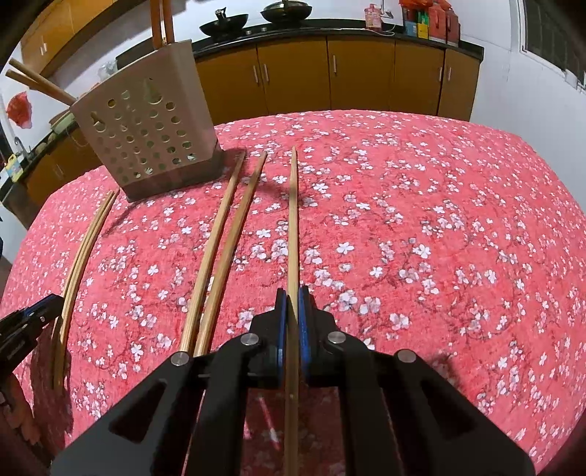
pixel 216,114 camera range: 114.6 cm
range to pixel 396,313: 11.5 cm
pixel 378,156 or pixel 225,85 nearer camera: pixel 378,156
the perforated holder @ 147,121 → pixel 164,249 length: 11.6 cm
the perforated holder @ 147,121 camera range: 15.0 cm
